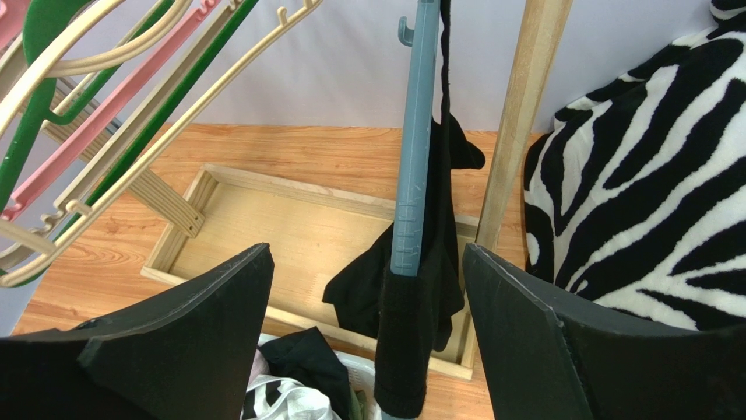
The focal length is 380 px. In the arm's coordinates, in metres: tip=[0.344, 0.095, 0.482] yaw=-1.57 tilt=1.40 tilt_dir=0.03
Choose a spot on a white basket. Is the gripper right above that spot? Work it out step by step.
White basket: at (361, 368)
Going straight down, the gripper lands at: (419, 374)
Offset right in the picture ≈ -0.068 m
Offset up in the picture ≈ -0.002 m
Picture right, in the arm's axes = (cos(yaw), sin(yaw)) = (cos(-1.57), sin(-1.57)) = (0.001, -1.000)
Picture up, in the arm's axes = (-sin(yaw), cos(yaw)) = (1.000, 0.001)
Move = offset right × picture right + offset up × picture up = -0.068 × (0.001, -1.000) + (-0.002) × (1.000, 0.001) = (-0.002, 0.068) m
Target = tip + move = (0.344, 0.095) + (-0.002, 0.068) = (0.342, 0.163) m
Distance to move = √((-0.002)² + 0.068²) = 0.068 m
Lined up (within 0.02 m)? 0.068 ≥ 0.02, so no
